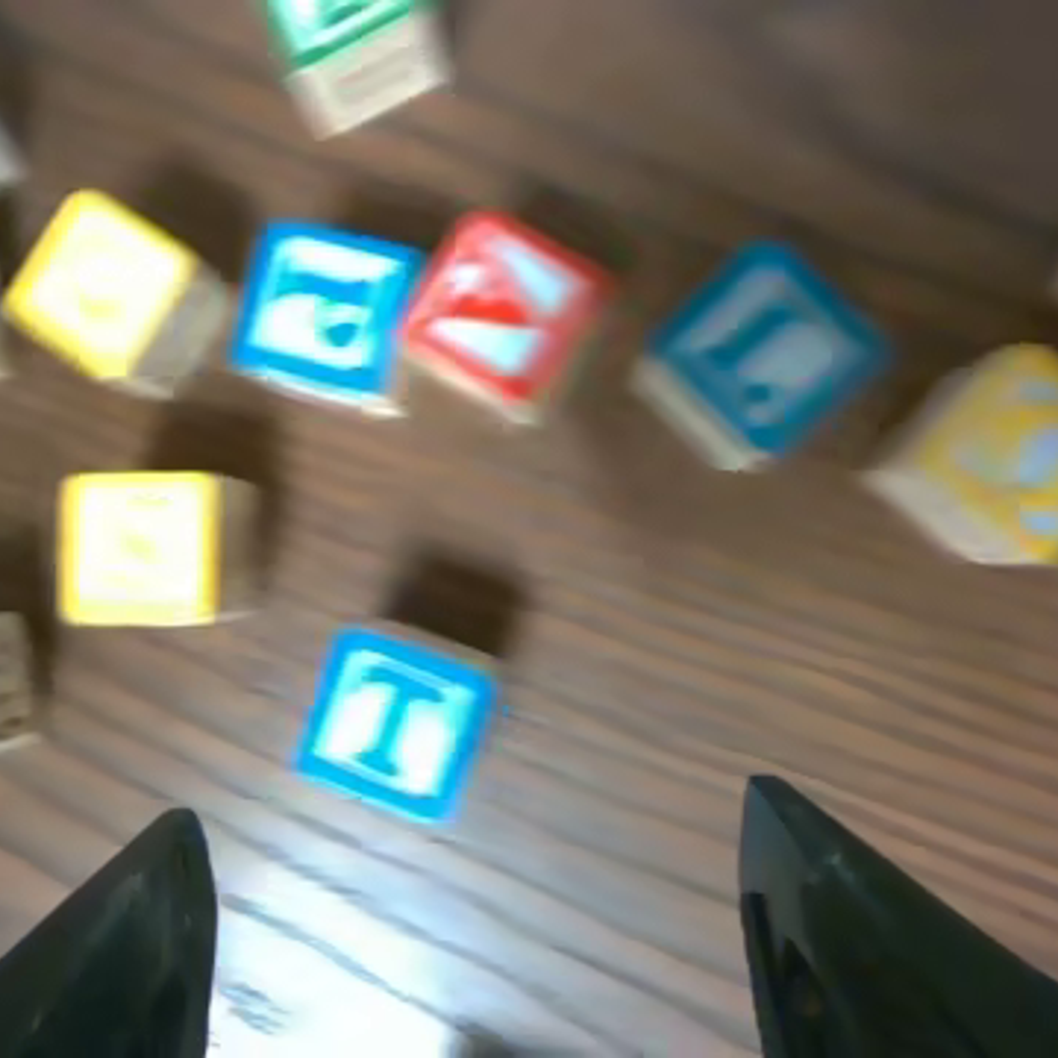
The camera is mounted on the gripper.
[request] Give me the width of the blue cube at pixel (407, 689), please. Report lengths in m. Tell me briefly.
[reply] roughly 0.033 m
[request] What's the length of the vector from the yellow cube at pixel (151, 527) to the yellow block at pixel (107, 274) (m)? Tell me briefly.
[reply] ~0.052 m
[request] From this vantage point, how far off is the yellow block at pixel (107, 274) (m)? Tell me briefly.
[reply] Roughly 0.193 m from the viewpoint.
